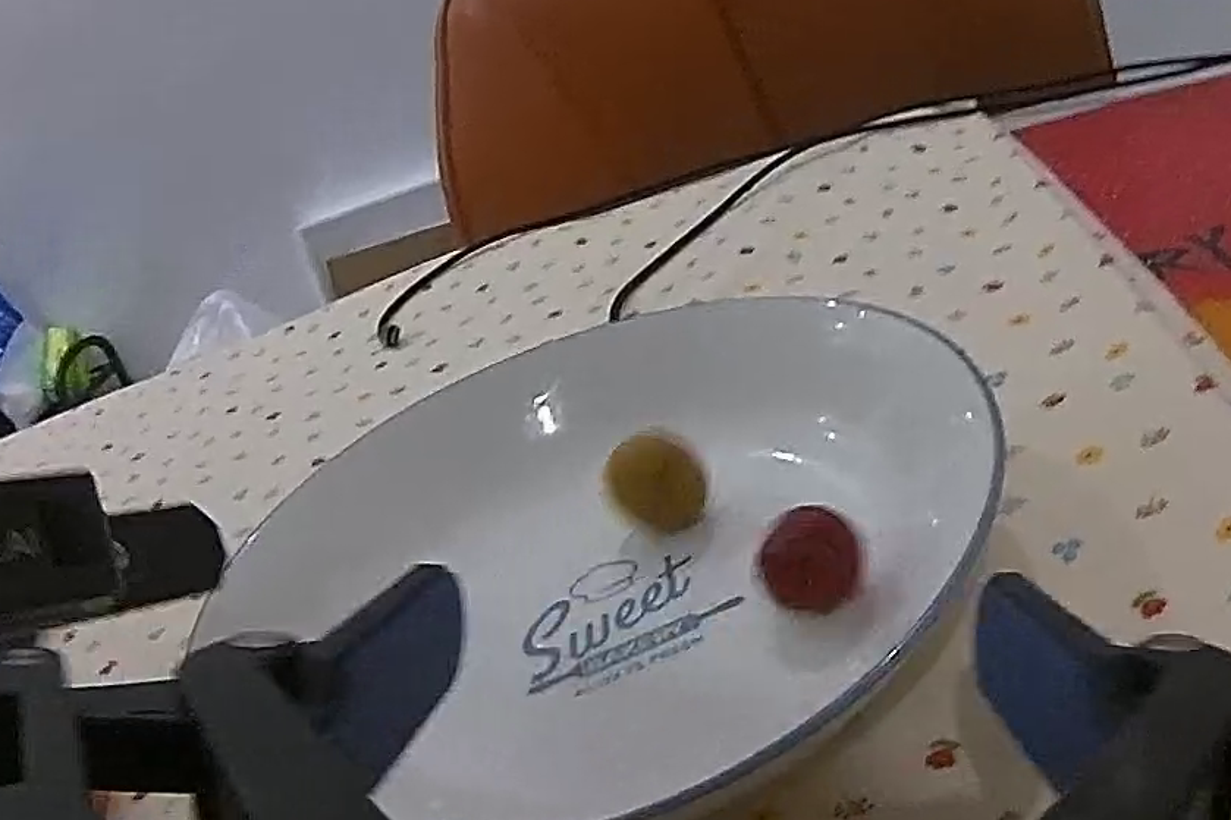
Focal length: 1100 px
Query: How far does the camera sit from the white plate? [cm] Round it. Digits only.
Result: 24
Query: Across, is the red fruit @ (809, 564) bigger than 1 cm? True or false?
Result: True
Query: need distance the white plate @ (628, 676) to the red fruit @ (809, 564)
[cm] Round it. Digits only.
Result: 5
